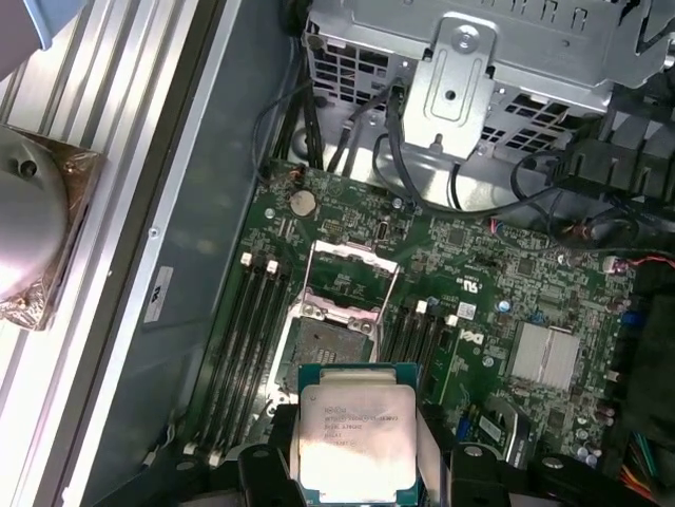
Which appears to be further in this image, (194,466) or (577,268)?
(577,268)

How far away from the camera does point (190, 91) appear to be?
0.185 m

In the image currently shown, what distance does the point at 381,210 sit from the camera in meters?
0.331

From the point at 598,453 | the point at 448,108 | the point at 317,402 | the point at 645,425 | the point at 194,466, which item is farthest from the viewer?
the point at 598,453

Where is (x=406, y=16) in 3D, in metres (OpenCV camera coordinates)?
(0.044, -0.149, 0.257)

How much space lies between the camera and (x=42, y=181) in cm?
32.8

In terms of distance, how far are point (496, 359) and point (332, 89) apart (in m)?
0.246

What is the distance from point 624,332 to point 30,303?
1.563 ft

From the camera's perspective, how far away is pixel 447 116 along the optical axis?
251 mm

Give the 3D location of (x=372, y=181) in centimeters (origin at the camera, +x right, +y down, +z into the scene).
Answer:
(3.1, -6.3, 34.5)

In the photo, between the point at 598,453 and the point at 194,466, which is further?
the point at 598,453

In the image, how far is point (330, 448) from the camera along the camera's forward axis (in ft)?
0.500

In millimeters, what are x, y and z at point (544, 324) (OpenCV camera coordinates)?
(162, 51, 321)

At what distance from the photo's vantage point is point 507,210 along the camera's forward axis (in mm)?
316

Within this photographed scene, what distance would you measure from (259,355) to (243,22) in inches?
8.74

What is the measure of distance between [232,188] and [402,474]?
0.676 feet

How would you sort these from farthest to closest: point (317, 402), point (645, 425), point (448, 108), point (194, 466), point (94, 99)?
point (94, 99) → point (645, 425) → point (448, 108) → point (317, 402) → point (194, 466)

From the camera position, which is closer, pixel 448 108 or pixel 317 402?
pixel 317 402

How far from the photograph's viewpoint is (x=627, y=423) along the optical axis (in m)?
0.293

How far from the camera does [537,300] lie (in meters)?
0.323

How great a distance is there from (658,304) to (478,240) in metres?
0.132

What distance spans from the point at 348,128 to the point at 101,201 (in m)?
0.221

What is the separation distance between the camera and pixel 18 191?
30.4 cm
